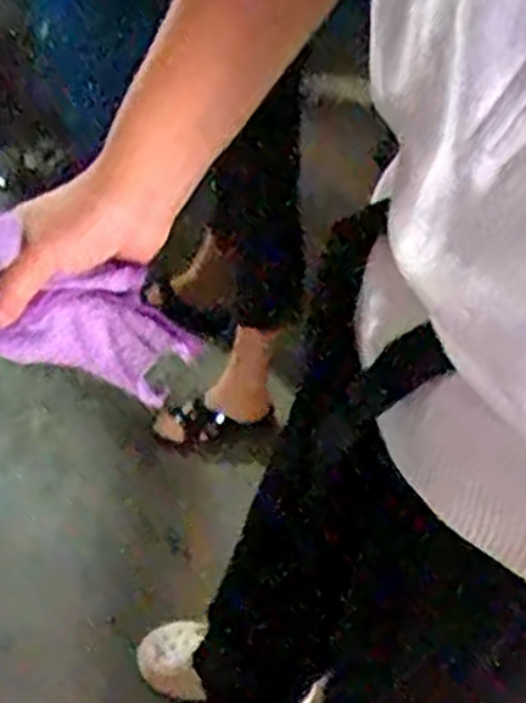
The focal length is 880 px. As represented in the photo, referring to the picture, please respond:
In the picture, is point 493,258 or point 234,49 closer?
point 493,258

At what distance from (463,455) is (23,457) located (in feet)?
3.496

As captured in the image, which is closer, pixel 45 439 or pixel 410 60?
pixel 410 60

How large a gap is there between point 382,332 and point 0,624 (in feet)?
3.409

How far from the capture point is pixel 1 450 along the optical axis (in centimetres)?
137.4

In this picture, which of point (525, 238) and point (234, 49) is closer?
point (525, 238)

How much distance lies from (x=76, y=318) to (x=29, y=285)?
0.032 m

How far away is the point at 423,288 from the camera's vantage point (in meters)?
0.374

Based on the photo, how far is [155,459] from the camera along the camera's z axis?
4.762 ft

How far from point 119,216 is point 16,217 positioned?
0.057 meters

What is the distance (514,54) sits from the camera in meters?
0.275

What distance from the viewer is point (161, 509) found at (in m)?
1.437

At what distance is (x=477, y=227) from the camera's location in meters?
0.311

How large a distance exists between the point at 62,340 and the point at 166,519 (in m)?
0.955

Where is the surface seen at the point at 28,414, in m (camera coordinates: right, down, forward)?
(-0.377, 0.102, 1.395)

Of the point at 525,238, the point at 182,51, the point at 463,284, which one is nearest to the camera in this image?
the point at 525,238

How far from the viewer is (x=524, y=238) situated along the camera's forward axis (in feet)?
0.956

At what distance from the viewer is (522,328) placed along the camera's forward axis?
304 mm

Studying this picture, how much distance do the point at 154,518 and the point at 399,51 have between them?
46.09 inches

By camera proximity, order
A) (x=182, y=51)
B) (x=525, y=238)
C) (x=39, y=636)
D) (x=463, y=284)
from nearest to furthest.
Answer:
(x=525, y=238) < (x=463, y=284) < (x=182, y=51) < (x=39, y=636)

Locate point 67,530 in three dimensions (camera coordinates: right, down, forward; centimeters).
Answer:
(-31.7, 28.9, 138.5)

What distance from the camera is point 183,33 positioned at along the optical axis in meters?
0.481

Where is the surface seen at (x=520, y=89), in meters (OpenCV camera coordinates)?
(0.073, -0.073, 0.277)
